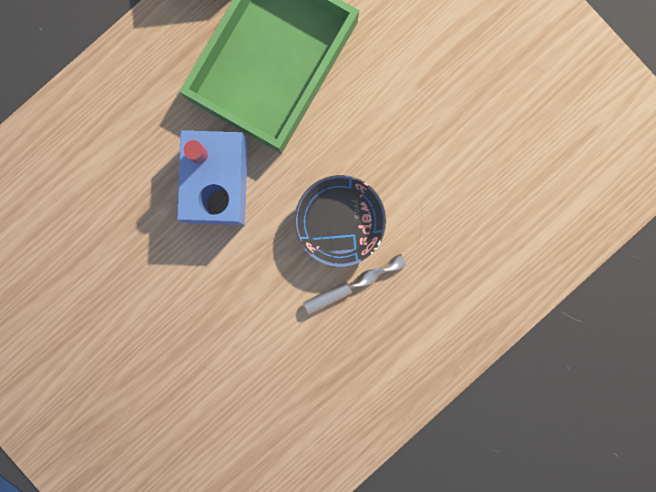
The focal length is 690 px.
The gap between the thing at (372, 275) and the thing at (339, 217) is 16mm.
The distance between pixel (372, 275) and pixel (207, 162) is 168mm.
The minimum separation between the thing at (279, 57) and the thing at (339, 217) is 40mm.
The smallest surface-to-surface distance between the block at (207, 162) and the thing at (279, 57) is 5mm.
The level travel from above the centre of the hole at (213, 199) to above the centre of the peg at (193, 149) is 39mm.
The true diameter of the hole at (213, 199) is 25mm.
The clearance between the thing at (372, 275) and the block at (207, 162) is 84mm.
